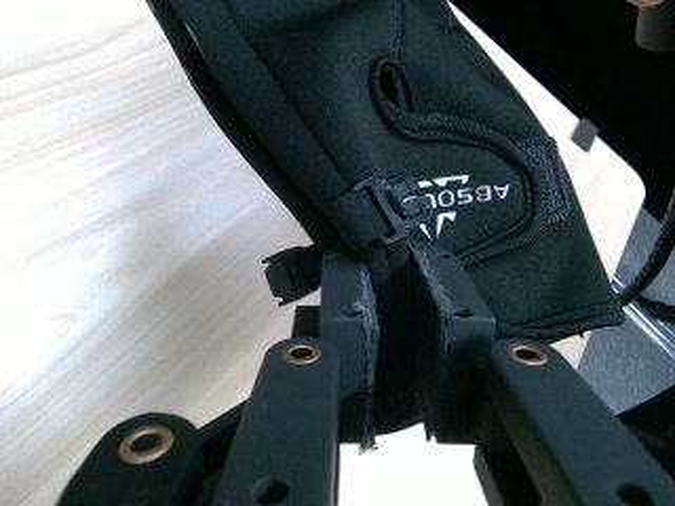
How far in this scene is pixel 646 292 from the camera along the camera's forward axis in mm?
1311

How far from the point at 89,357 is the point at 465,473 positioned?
0.198 metres

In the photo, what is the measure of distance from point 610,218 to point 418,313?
0.386m

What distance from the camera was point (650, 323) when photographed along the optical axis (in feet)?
4.272

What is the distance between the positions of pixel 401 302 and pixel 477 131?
5.4cm

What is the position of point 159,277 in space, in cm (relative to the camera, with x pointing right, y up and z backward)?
(-9.0, -1.2, -23.4)

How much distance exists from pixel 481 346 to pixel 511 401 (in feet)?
0.040

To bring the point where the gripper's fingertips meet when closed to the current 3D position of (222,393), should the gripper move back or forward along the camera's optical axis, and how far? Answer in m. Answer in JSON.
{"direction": "forward", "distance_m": 0.107}

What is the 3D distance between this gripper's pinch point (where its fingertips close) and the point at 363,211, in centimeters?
2.6

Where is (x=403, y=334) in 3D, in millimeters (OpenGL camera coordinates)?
(14, -17, -94)

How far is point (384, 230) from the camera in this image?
0.313 ft

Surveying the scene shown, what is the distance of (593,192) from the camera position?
407 millimetres

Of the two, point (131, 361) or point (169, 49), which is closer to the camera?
point (131, 361)

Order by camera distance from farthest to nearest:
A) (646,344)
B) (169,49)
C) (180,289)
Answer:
(646,344) > (169,49) > (180,289)

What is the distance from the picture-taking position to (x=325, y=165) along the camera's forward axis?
3.77 inches

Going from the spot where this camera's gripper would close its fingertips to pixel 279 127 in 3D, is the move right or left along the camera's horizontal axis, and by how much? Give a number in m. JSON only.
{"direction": "left", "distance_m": 0.024}

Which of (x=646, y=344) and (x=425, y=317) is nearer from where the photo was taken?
(x=425, y=317)

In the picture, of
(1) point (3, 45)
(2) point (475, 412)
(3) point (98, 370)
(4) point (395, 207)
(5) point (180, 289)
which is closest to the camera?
(2) point (475, 412)

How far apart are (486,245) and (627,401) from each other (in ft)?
4.334

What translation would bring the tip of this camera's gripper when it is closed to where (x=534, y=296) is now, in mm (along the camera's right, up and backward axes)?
(39, -4, -3)

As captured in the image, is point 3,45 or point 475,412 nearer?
point 475,412

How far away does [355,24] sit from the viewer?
11.3cm

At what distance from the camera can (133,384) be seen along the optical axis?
20.8cm

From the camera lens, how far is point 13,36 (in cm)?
26.5

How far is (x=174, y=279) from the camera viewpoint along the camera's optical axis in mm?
236

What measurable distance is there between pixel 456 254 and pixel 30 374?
0.619 feet

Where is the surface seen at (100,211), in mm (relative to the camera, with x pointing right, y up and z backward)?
(-122, 21, -237)
